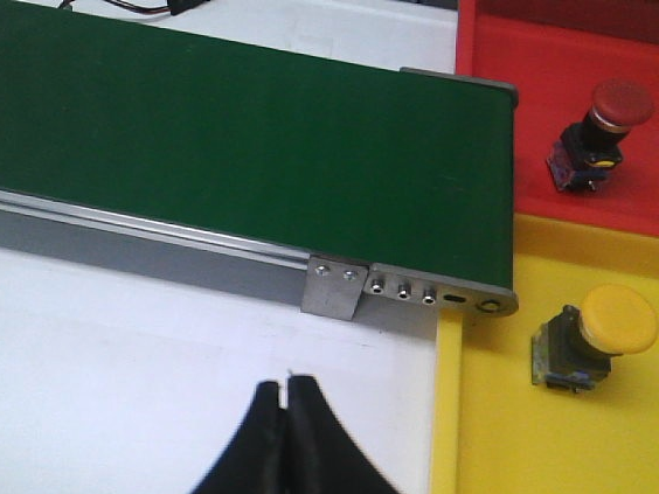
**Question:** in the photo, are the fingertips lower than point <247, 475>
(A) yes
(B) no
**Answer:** B

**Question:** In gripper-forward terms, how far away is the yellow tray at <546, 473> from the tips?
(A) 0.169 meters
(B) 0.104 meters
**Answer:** A

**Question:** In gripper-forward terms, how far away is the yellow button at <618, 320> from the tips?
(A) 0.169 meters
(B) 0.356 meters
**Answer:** A

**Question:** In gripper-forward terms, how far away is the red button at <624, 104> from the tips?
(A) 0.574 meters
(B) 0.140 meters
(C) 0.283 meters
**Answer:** C

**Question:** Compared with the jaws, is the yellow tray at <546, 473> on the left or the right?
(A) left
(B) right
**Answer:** B

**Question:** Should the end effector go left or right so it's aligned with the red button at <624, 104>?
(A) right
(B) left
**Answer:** A

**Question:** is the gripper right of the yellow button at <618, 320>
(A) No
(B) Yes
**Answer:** A

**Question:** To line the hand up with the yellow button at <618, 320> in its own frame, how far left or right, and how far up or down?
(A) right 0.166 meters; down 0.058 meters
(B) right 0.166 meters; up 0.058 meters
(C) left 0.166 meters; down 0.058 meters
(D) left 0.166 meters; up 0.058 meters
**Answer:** A

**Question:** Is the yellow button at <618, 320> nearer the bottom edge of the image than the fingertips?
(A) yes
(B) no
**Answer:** B

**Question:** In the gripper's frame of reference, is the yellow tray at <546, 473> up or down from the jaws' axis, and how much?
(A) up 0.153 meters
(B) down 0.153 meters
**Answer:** B

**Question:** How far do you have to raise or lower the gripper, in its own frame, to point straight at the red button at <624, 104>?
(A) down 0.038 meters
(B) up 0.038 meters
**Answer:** B

